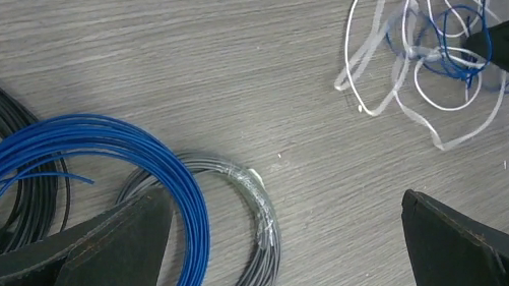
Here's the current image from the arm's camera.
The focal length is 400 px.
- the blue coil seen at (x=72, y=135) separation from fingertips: 12.9 cm
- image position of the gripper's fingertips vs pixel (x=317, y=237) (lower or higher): higher
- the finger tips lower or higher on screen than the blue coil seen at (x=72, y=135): lower
